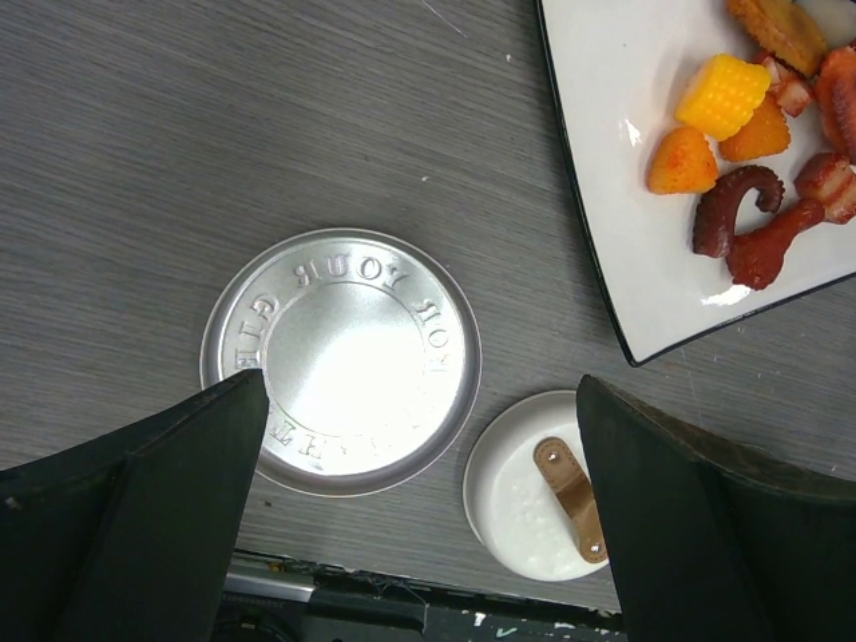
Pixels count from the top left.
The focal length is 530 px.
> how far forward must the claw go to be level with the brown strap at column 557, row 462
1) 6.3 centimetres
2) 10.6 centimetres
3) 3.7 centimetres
3) 3.7 centimetres
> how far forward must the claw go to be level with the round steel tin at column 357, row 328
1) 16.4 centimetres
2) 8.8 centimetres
2) 8.8 centimetres
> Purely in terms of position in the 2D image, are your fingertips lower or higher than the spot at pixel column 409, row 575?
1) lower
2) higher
2) higher
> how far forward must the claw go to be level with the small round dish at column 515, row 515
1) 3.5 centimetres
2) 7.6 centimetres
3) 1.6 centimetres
3) 1.6 centimetres
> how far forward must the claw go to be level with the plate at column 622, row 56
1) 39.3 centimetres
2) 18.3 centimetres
2) 18.3 centimetres
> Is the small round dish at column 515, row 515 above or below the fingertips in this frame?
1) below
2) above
1) below
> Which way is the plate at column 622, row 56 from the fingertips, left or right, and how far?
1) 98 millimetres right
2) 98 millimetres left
1) 98 millimetres right
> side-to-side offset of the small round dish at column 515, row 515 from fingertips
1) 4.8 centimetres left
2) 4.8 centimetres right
2) 4.8 centimetres right
